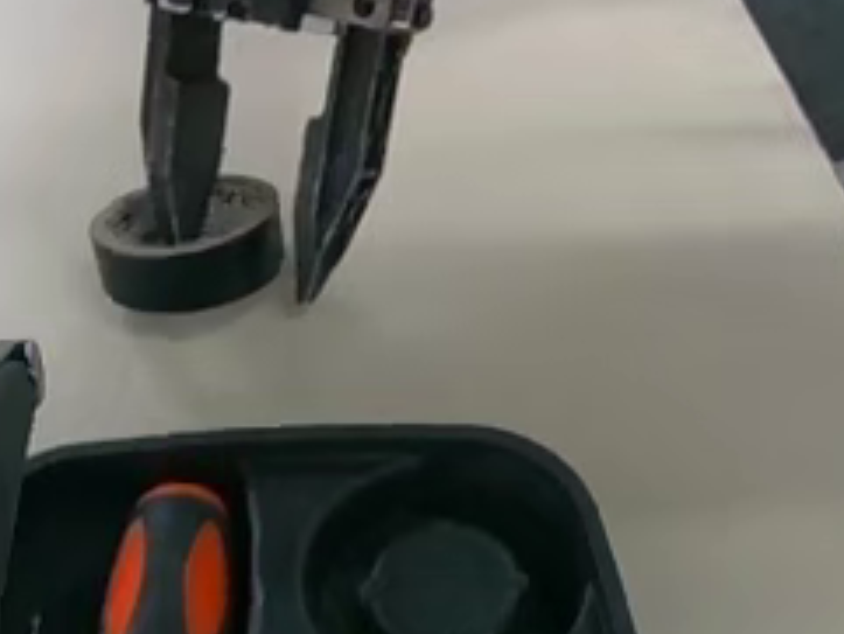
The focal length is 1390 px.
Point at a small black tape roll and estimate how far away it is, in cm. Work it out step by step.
Position in the image: (232, 260)
Edges: (95, 262), (282, 233)
Apparent size = sqrt((282 - 95)^2 + (262 - 233)^2) = 189 px
True size ≈ 4.9 cm
Distance from the camera = focal length * true size / apparent size = 1390 * 4.9 / 189 = 36.0 cm
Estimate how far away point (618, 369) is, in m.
0.334
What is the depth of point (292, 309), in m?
0.357
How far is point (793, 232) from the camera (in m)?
0.366
